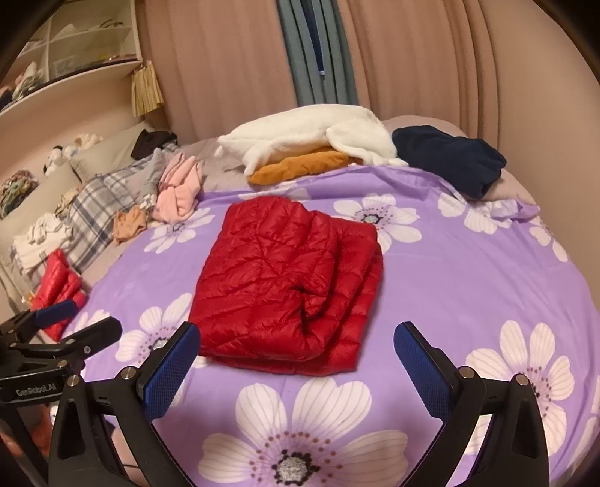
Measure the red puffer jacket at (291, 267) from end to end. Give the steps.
Real size ≈ 19.2 cm
Edges: (263, 370), (308, 210)
Size in the image = √((308 − 263)² + (370 − 210)²) = 166 px
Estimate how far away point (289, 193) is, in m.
0.604
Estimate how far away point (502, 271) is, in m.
0.295
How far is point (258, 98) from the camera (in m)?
1.055
